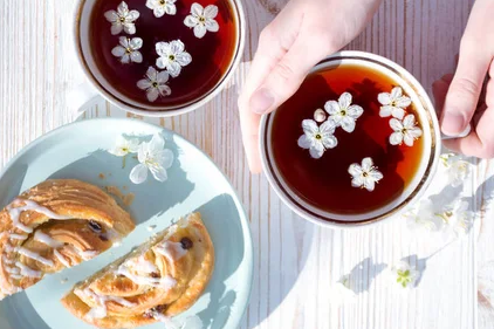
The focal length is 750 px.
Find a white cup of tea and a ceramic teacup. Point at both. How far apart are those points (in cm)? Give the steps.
White cup of tea: pixel (365, 141), depth ≈ 39.6 cm
Ceramic teacup: pixel (414, 178), depth ≈ 38.6 cm
Difference in the image plane ≈ 3.1 cm
Depth difference = 39.6 - 38.6 = 1.0 cm
Distance = √(difference in the image plane² + depth difference²) = √(3.1² + 1.0²) = 3.3 cm
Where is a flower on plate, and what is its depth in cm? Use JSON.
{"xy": [152, 160], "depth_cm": 41.8}
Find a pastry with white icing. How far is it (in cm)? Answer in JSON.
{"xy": [49, 233], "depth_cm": 42.8}
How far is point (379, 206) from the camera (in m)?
0.39
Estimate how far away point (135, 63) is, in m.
0.41
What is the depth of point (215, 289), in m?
0.43
